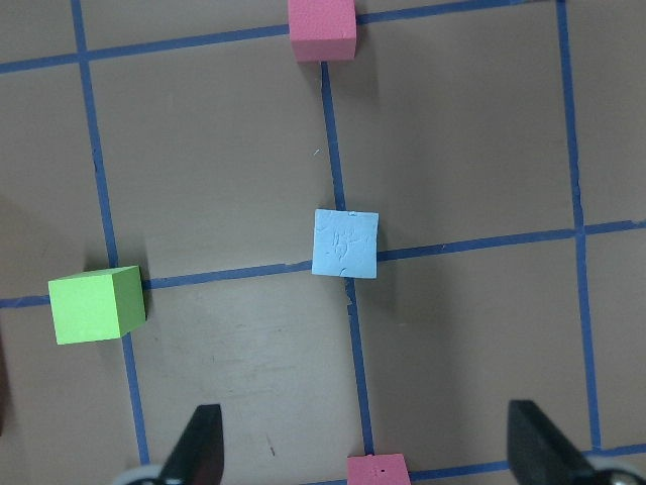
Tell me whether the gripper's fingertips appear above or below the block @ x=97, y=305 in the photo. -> below
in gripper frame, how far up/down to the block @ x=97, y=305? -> down by 29 mm
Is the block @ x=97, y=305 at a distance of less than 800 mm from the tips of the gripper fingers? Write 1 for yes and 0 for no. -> 1
